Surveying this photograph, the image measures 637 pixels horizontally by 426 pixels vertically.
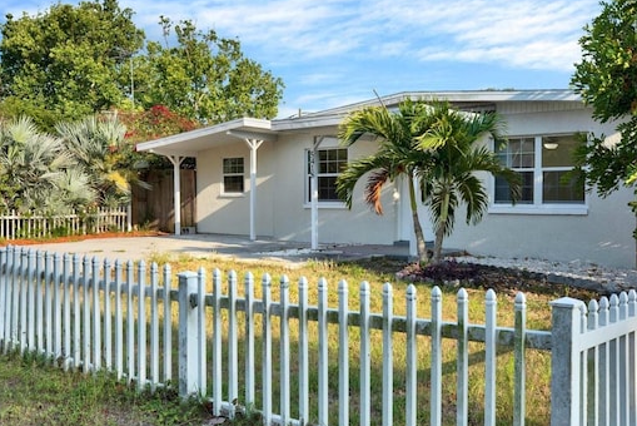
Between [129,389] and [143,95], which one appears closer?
[129,389]

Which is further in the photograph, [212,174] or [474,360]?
[212,174]

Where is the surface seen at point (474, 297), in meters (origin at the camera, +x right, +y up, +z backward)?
(2.10, -1.14, -8.10)

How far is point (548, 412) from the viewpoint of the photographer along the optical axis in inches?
163

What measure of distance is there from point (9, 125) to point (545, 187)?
14.8 m

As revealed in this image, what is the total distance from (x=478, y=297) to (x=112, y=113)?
68.6 feet

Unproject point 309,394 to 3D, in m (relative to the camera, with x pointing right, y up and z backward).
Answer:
(-0.06, -1.38, -4.68)

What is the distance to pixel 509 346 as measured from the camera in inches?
118

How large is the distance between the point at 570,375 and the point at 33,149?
58.7 feet

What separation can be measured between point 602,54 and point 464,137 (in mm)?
3009

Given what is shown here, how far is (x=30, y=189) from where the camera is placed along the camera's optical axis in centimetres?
1777

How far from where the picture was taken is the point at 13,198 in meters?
17.5

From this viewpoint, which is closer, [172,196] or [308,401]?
[308,401]

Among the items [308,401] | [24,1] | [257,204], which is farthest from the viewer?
[24,1]

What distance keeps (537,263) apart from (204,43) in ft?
108

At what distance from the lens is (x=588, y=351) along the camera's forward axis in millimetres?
2940

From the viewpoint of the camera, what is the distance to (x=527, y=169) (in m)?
11.8

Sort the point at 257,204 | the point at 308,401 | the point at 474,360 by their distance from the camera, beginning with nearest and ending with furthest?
the point at 308,401 < the point at 474,360 < the point at 257,204

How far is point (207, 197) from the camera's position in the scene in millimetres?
19693

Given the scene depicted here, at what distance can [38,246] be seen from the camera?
1601 centimetres

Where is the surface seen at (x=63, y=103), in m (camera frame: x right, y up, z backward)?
(-14.75, 6.34, -35.93)

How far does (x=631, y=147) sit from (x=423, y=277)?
3.52 meters

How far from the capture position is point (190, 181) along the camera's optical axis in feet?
66.8
